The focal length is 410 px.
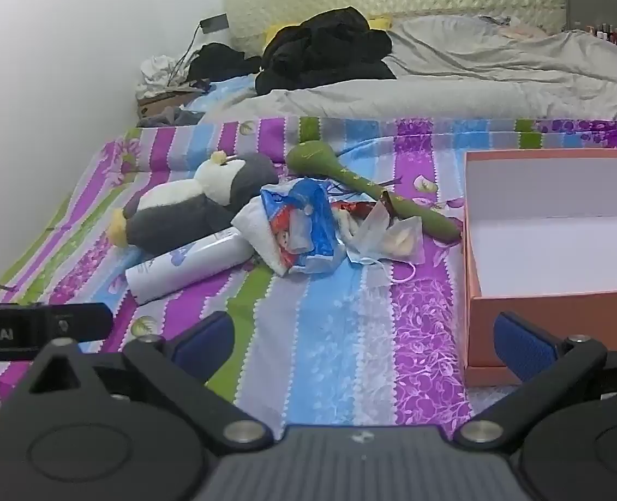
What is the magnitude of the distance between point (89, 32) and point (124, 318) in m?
1.624

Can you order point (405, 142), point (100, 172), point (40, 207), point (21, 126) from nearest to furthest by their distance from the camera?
point (405, 142), point (100, 172), point (21, 126), point (40, 207)

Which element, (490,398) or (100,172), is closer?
(490,398)

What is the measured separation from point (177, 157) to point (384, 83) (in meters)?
0.557

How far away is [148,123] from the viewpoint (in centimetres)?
105.5

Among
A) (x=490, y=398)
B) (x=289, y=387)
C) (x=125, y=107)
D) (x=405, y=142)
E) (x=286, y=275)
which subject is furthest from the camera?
(x=125, y=107)

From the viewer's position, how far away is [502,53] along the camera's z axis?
975 mm

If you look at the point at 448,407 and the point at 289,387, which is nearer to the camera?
the point at 448,407

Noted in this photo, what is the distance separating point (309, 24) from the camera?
128.5 centimetres

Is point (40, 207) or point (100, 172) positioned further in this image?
point (40, 207)

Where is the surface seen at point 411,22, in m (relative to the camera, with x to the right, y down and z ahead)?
(0.324, -0.757, 1.158)

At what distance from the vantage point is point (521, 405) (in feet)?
0.214

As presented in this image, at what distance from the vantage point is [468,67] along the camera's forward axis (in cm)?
101.4

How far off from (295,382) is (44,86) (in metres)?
1.606

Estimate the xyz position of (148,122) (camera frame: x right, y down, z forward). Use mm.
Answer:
(-465, -352, 1055)

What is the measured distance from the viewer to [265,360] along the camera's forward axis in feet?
1.505

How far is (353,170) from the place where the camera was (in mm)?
780

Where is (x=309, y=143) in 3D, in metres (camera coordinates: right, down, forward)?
(-0.001, -0.225, 0.837)

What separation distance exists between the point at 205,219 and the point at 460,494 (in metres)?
0.665

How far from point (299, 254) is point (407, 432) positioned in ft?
1.674

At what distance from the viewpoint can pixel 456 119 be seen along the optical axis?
2.556ft

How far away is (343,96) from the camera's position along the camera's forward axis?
3.067ft

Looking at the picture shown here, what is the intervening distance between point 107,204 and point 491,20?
4.498 ft
